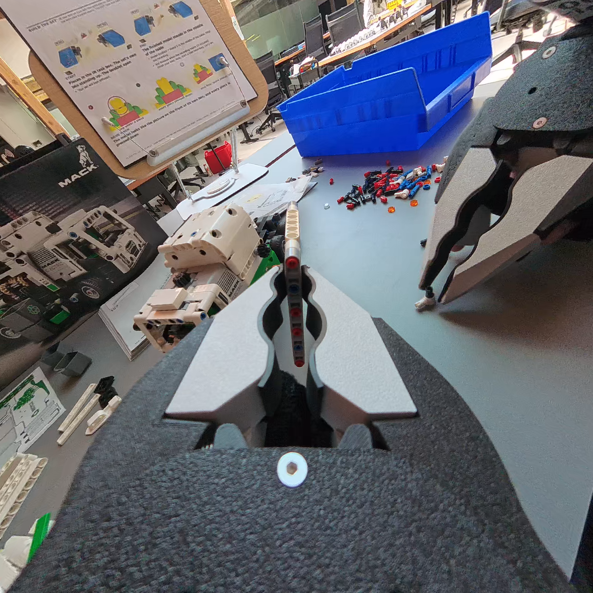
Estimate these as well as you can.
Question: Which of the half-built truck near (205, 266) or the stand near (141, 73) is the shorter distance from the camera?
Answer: the half-built truck

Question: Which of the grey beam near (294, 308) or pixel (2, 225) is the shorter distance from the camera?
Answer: the grey beam near (294, 308)

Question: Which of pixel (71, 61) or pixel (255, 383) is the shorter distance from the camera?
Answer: pixel (255, 383)

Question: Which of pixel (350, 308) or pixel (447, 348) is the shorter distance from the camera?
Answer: pixel (350, 308)

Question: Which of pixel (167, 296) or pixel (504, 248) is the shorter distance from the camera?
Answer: pixel (504, 248)

